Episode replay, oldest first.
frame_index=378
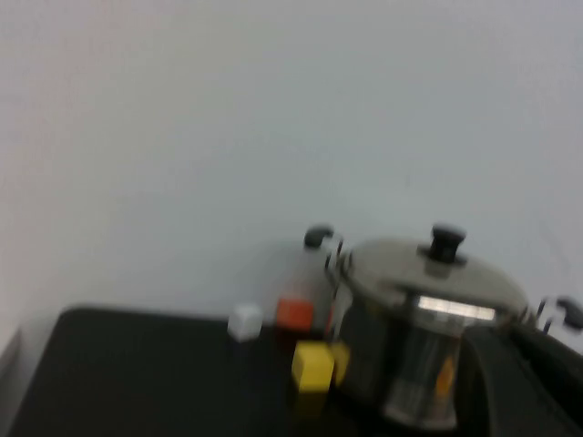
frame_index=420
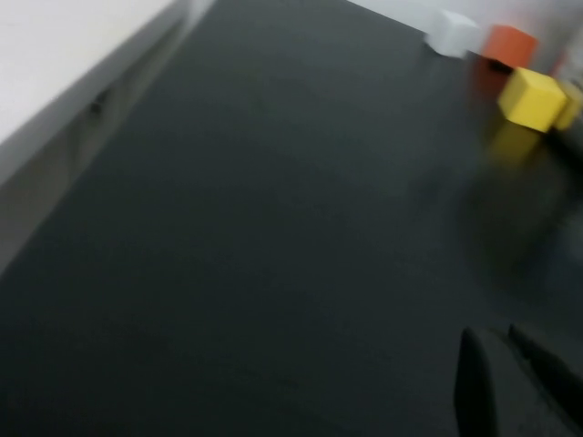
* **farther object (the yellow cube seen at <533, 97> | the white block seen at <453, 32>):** The white block
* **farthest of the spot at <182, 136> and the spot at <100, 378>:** The spot at <182, 136>
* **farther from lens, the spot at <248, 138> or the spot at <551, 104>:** The spot at <551, 104>
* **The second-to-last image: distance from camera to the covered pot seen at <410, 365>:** 56.8 cm
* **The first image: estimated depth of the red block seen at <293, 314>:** 76.0 cm
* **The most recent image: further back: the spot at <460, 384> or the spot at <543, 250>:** The spot at <543, 250>
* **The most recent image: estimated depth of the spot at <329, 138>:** 35.4 cm
